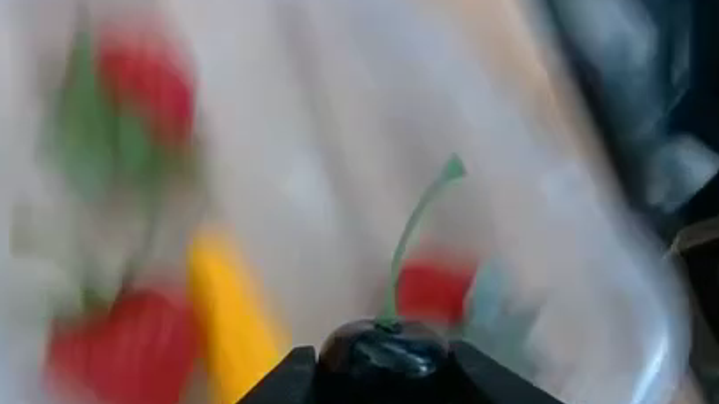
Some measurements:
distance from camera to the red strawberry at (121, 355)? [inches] 5.5
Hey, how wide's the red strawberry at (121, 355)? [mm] 29
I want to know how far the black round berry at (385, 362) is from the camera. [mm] 93
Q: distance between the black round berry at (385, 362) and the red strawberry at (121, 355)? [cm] 7.7
